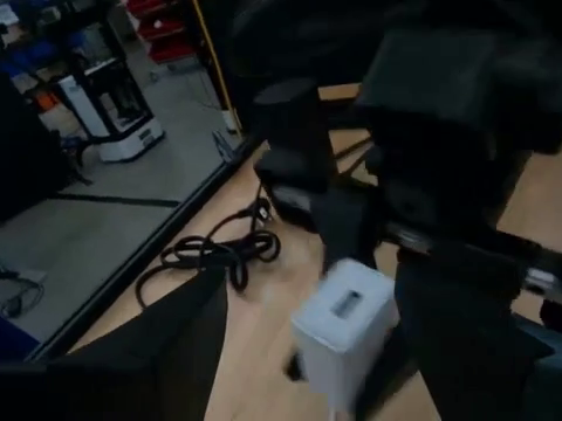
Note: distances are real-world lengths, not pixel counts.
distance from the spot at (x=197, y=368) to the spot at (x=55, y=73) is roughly 3573 mm
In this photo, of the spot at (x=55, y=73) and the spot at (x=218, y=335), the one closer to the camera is the spot at (x=218, y=335).
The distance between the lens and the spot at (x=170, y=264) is 429 mm.
